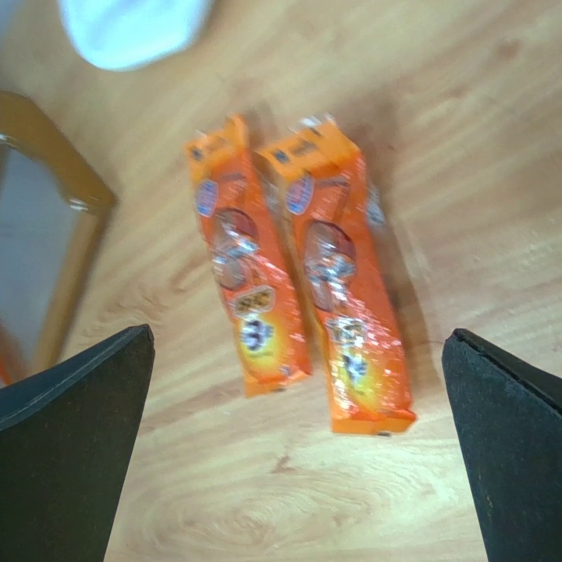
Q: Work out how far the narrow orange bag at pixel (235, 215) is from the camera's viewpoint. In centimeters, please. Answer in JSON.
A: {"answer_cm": 32.4}
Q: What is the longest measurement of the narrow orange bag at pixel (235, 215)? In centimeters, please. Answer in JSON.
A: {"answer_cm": 17.2}
